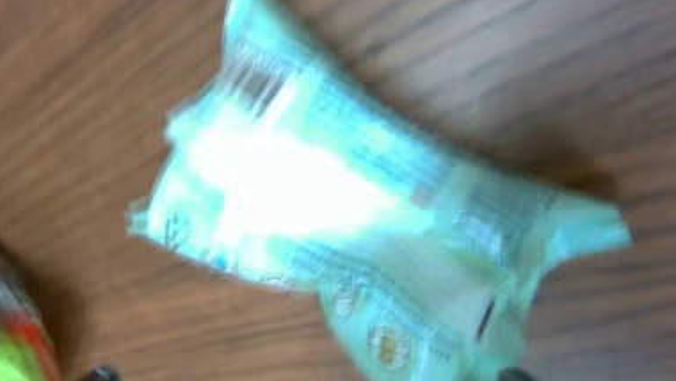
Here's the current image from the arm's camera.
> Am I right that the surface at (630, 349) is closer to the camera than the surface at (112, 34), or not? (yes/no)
Yes.
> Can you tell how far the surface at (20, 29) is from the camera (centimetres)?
Approx. 21.6 cm.
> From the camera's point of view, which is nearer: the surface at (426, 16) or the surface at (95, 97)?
The surface at (426, 16).
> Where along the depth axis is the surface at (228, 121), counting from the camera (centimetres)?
Approx. 15.6 cm.
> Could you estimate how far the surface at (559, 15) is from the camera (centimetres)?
Approx. 15.9 cm.
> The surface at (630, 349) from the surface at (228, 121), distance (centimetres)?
Approx. 12.9 cm.
